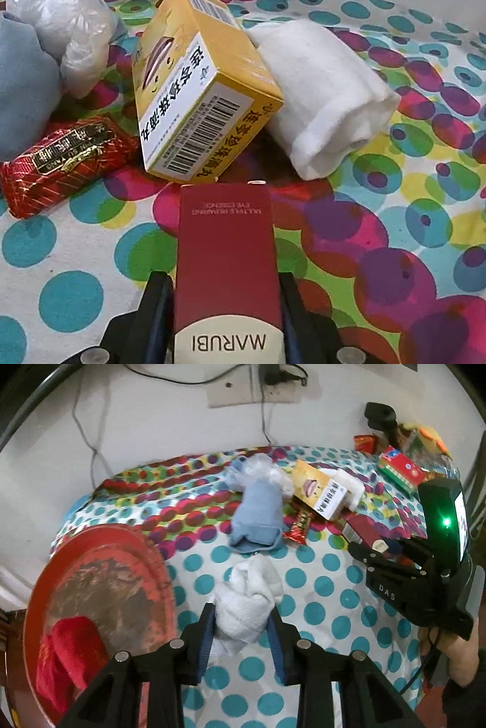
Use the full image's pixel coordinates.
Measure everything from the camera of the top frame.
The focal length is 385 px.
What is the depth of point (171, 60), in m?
0.15
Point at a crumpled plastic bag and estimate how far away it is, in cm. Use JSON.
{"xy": [67, 21], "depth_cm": 15.1}
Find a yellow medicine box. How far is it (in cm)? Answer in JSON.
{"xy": [204, 95], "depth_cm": 12.2}
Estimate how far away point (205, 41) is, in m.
0.13
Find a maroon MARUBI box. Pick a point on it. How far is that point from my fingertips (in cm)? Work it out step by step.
Where the fingertips would meet: at (221, 292), depth ~ 12.9 cm
Maroon MARUBI box: at (226, 283), depth ~ 10.1 cm
Ahead = object depth - fingertip depth = 10.1 - 12.9 = -2.8 cm
Right of the fingertips ~ 0.1 cm
Down from the fingertips ~ -1.1 cm
Distance = sqrt(ahead**2 + right**2 + down**2) = sqrt((-2.8)**2 + 0.1**2 + (-1.1)**2) = 3.0 cm
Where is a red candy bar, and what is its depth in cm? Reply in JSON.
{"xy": [67, 164], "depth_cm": 14.6}
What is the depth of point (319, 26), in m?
0.15
